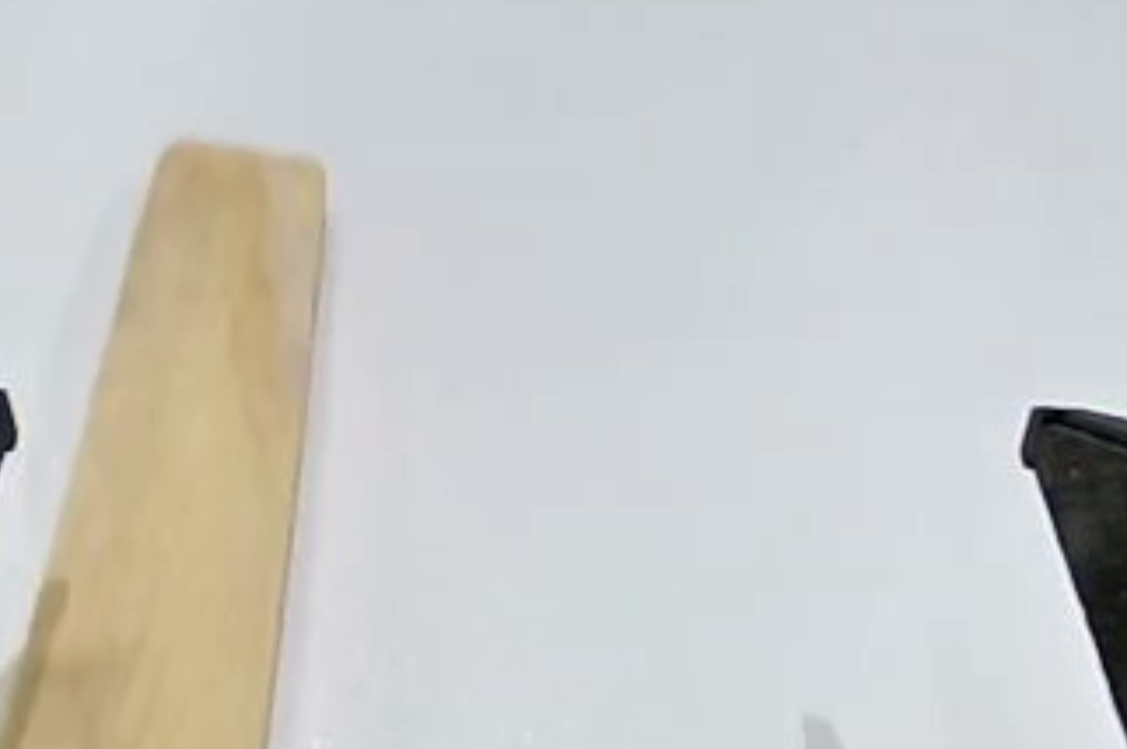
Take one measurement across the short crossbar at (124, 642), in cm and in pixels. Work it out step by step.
Physical size ~ 2.6 cm
Endpoints: (32, 619), (273, 679)
Apparent size = sqrt((273 - 32)**2 + (679 - 619)**2) = 248 px
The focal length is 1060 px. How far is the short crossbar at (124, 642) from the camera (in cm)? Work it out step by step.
Distance from the camera = focal length * physical size / apparent size = 1060 * 2.6 / 248 = 11.1 cm
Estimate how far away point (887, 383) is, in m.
0.174
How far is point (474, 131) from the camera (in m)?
0.184
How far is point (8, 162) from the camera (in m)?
0.155
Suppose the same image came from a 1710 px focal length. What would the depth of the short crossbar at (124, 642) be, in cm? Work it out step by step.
Distance from the camera = focal length * physical size / apparent size = 1710 * 2.6 / 248 = 17.9 cm
